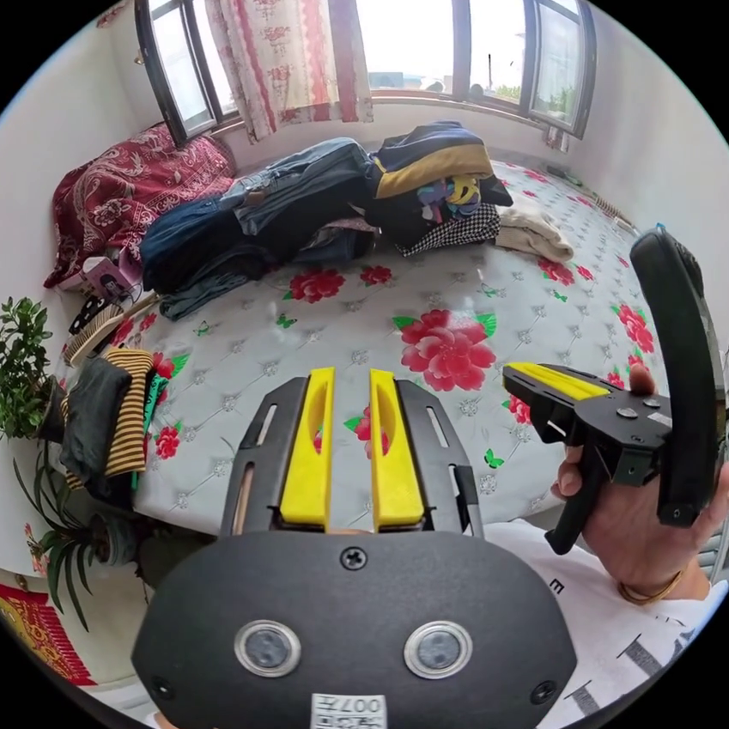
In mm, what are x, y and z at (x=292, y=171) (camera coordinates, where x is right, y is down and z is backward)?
(-230, -628, -618)

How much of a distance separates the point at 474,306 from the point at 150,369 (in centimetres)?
118.7

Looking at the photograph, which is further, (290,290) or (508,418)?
(290,290)

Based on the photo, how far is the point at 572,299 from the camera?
790 mm

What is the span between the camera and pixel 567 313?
2.450 feet

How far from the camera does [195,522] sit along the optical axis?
49.9 cm

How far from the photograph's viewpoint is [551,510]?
0.474 meters

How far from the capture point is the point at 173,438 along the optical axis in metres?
0.616

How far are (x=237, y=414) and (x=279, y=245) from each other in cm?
61.2

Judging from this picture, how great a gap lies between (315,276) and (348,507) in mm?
814

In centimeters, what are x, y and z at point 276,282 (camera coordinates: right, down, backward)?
(-35.9, -33.5, -91.6)

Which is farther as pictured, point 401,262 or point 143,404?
point 401,262

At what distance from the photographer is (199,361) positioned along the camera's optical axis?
75.5 cm

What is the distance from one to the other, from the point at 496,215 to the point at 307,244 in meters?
0.722

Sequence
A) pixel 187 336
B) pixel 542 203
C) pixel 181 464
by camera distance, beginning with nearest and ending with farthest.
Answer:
pixel 181 464
pixel 187 336
pixel 542 203

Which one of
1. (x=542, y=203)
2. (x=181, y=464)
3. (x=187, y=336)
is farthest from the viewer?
(x=542, y=203)

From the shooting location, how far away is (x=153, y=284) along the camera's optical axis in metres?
0.750

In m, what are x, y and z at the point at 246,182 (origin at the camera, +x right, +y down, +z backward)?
(-0.440, -0.692, -0.698)

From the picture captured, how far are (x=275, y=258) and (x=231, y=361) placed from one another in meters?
0.428

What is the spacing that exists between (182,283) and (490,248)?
1375 mm

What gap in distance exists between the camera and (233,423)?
2.088ft

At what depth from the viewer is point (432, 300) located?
2.634 ft

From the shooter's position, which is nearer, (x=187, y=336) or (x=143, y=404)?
(x=143, y=404)
